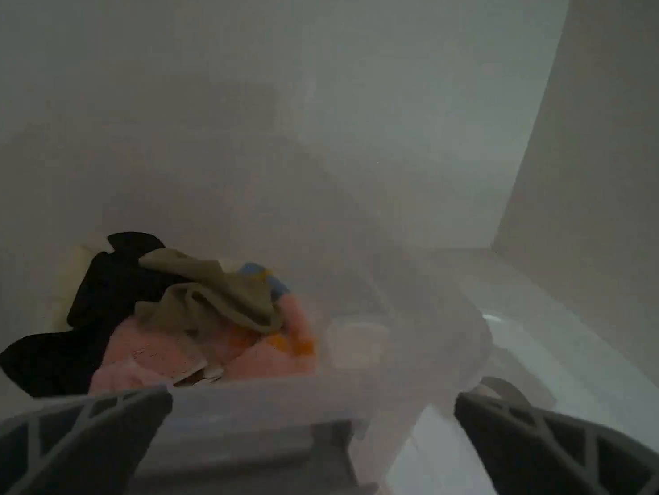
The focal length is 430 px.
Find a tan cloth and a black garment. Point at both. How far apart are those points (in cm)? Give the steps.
Tan cloth: pixel (218, 294), depth: about 39.6 cm
Black garment: pixel (48, 365), depth: about 32.3 cm
Offset in the image plane: about 13.3 cm
Depth offset = 39.6 - 32.3 = 7.3 cm
Total distance = sqrt(offset in the image plane^2 + depth offset^2) = sqrt(13.3^2 + 7.3^2) = 15.2 cm
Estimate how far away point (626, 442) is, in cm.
7.0
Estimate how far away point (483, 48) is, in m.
0.658
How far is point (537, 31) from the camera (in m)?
0.668
